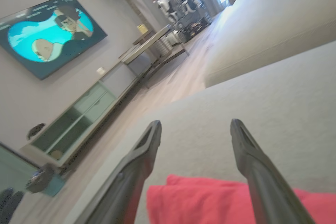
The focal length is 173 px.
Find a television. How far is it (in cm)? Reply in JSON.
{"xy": [44, 32], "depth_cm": 204.6}
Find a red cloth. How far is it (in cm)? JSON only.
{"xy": [214, 199], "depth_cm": 13.6}
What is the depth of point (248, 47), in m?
0.510
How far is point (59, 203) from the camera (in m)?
1.566
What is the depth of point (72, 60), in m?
2.234
